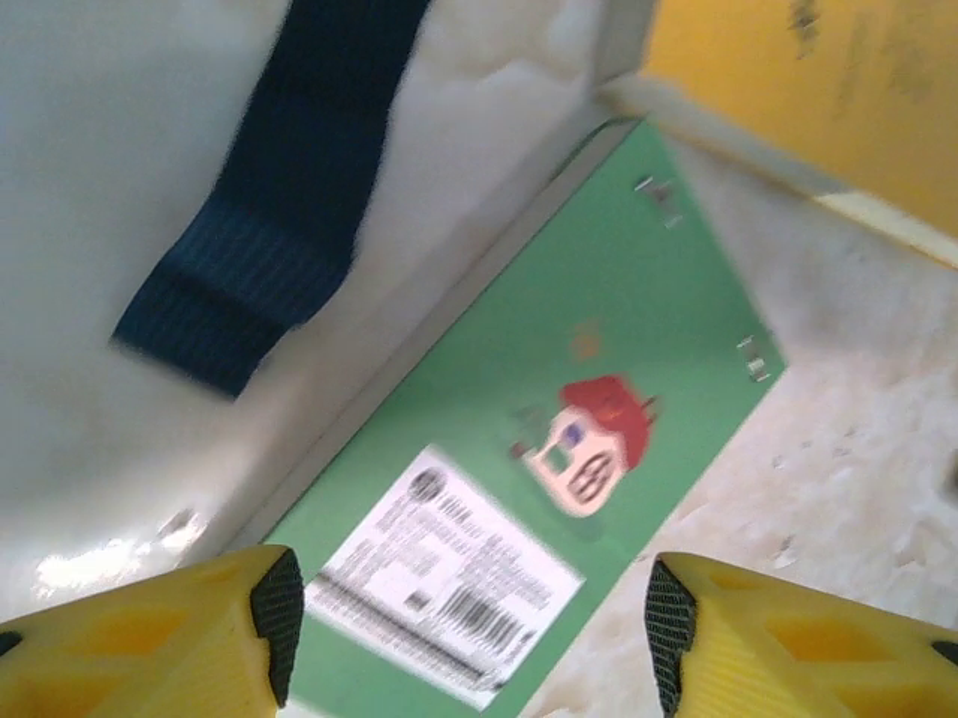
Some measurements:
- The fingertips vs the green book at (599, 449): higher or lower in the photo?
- The fingertips are lower in the photo.
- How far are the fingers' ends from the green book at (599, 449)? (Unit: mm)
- Looks like 63 millimetres.
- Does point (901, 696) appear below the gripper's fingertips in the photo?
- Yes.
